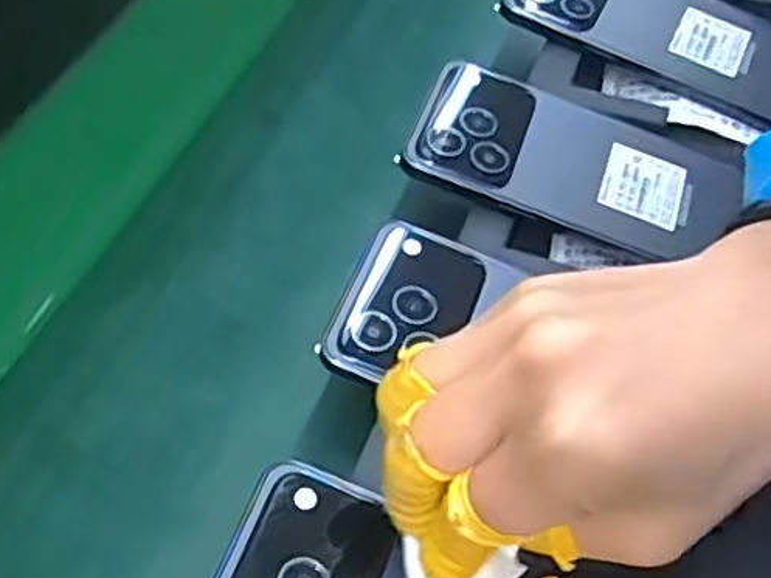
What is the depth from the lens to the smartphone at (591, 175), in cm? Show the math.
Opposite edges: (423, 110), (726, 229)
Physical span parallel to the image plane ≈ 14.7 cm
Span in pixels = √((726 − 423)² + (229 − 110)²) = 326 px
Focal length ≈ 900 px
Depth = focal length × physical span ÷ span in pixels = 900 × 14.7 ÷ 326 = 40.6 cm
